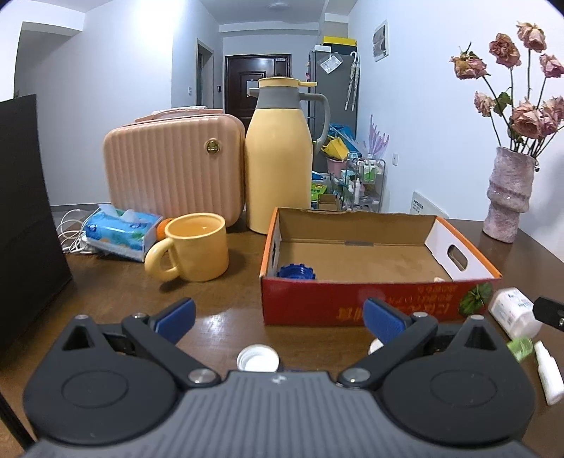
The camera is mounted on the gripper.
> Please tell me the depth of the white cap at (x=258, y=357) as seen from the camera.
249mm
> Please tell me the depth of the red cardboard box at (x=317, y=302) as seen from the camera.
288mm
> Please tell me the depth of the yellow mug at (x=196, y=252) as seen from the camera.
367mm
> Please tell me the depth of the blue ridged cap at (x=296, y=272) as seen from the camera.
389mm
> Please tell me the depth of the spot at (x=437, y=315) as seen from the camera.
294mm
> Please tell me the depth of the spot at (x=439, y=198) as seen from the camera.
1218mm
